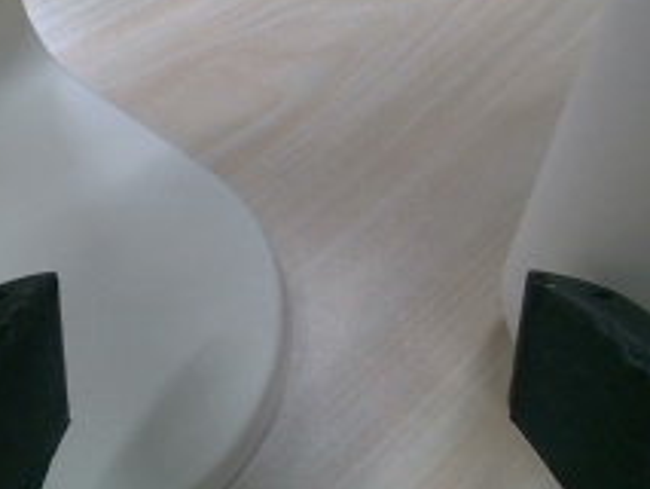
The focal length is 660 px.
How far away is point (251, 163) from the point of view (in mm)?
175

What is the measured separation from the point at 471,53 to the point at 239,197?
9.4 cm

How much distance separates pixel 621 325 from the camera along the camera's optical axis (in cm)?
8.6

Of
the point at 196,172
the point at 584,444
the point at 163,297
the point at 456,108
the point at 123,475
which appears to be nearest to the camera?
the point at 584,444

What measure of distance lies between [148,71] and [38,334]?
0.415 feet

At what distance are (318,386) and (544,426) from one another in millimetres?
56

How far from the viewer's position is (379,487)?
0.429 ft

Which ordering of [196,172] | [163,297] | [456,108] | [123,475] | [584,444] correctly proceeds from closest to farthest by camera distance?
[584,444] < [123,475] < [163,297] < [196,172] < [456,108]

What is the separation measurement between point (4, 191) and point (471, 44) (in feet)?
0.47

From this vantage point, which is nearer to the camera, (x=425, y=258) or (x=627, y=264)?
(x=627, y=264)

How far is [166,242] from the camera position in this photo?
0.482 ft

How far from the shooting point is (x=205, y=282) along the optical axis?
14.3 cm

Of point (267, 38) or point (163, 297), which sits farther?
point (267, 38)

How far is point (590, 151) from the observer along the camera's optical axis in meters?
0.12

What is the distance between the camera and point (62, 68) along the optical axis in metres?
0.17

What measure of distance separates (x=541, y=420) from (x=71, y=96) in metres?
0.14

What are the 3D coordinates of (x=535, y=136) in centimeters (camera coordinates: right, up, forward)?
(5.6, 2.9, 19.3)

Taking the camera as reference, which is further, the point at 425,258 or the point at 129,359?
the point at 425,258

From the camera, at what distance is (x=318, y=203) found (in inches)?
6.68

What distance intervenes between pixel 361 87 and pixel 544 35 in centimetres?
6.4

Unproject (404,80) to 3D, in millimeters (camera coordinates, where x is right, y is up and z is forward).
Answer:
(22, 47, 200)

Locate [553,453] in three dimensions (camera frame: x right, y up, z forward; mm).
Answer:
(30, -28, 93)

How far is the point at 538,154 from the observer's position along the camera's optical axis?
0.620 feet
